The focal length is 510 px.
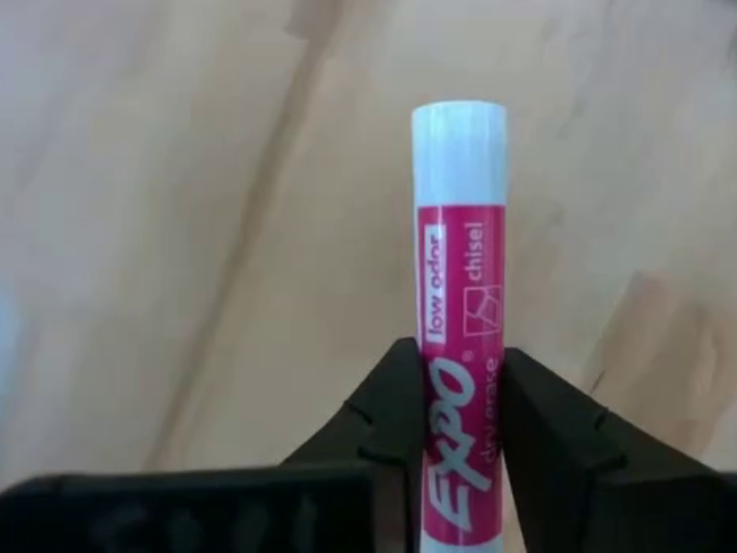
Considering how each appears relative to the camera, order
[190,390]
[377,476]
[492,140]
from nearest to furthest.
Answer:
[377,476]
[492,140]
[190,390]

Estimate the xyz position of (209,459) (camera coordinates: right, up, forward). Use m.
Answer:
(-0.045, -0.053, 0.152)

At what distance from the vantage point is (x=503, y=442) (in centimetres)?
8.9

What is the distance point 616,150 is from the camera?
12.8cm

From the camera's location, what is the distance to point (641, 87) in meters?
0.13

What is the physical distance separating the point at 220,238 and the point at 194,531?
0.11 m

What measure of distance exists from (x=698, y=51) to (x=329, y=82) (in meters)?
0.10

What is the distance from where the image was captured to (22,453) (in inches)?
6.16

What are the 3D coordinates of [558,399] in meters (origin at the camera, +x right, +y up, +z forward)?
(0.030, -0.019, 0.076)

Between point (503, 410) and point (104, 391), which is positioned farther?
point (104, 391)

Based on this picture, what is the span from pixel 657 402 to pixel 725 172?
0.218ft

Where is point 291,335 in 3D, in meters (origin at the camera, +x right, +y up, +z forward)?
(-0.021, -0.016, 0.144)

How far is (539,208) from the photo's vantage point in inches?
5.21

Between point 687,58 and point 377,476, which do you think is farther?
point 687,58

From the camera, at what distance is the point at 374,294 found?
0.14 meters

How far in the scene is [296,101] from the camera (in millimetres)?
134

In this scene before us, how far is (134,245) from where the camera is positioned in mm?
144

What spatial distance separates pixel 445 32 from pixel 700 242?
88 millimetres

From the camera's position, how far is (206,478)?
37 mm

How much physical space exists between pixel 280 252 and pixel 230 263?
1.4 cm

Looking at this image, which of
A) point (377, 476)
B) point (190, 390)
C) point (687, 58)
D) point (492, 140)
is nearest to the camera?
point (377, 476)

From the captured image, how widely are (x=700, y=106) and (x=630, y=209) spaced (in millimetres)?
32

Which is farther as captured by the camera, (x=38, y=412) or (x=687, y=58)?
(x=38, y=412)
